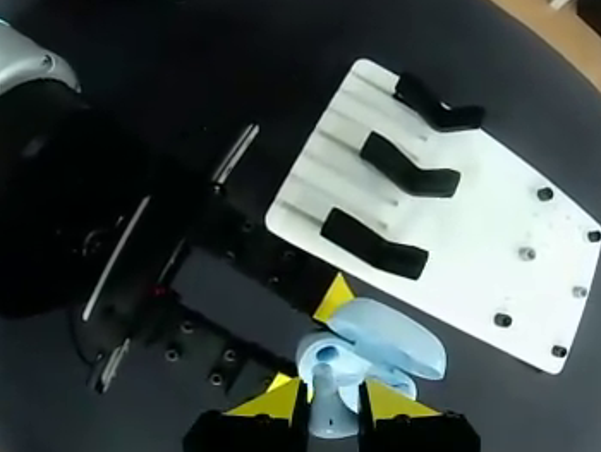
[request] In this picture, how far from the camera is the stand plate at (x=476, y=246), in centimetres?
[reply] 26 centimetres
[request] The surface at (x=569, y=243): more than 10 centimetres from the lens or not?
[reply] Yes
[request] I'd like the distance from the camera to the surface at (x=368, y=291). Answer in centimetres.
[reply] 25 centimetres
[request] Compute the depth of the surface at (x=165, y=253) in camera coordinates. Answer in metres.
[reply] 0.13 metres
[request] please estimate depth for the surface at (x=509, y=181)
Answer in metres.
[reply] 0.27 metres
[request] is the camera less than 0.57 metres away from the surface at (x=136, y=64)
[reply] Yes
